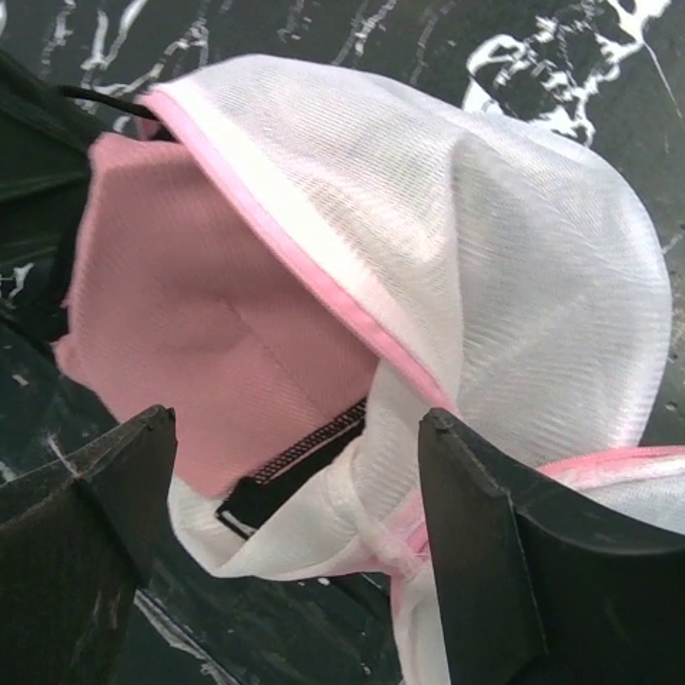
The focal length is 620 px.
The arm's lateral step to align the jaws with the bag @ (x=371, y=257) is 2 cm right.
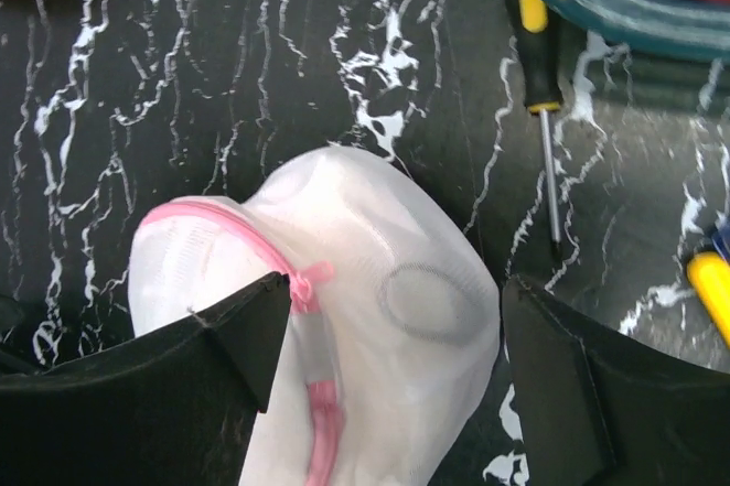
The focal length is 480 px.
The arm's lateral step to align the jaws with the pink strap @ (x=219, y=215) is 7 cm left.
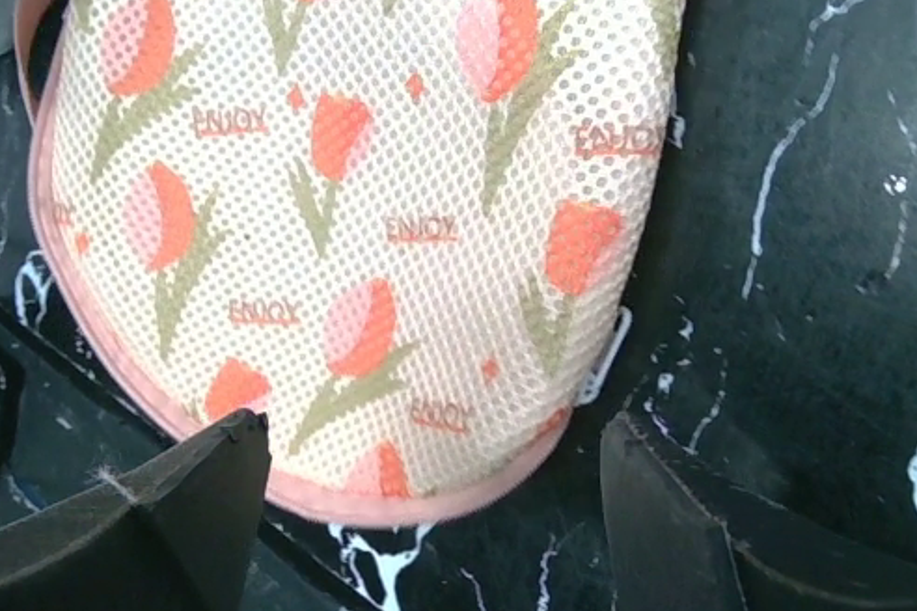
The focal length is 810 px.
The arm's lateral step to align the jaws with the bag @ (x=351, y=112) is 2 cm left.
